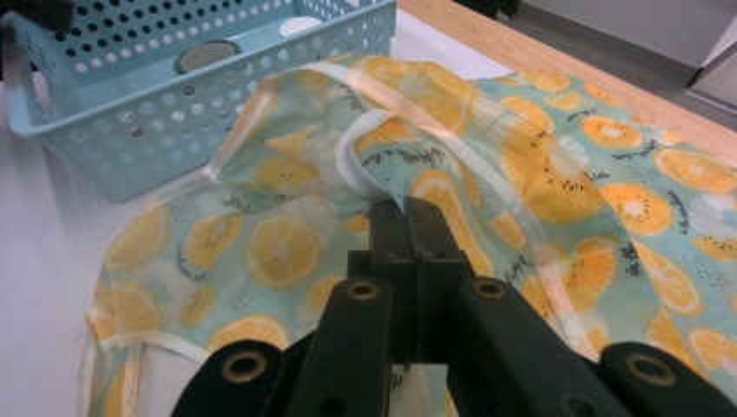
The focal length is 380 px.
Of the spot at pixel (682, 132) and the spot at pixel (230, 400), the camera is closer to the spot at pixel (230, 400).
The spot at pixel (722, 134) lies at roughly 33.6 centimeters from the camera.
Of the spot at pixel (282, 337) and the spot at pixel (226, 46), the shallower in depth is the spot at pixel (282, 337).
